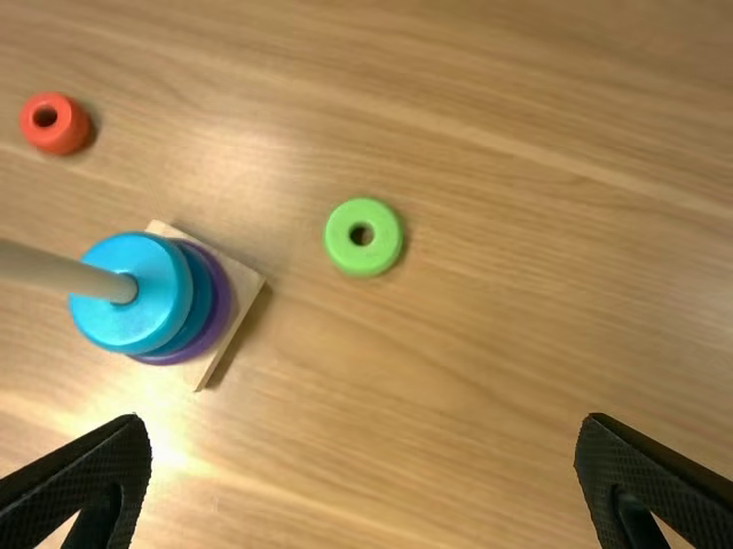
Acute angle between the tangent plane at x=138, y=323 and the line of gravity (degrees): 88
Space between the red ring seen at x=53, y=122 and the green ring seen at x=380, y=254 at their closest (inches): 7.3
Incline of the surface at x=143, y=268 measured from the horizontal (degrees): 3
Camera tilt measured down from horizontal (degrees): 80
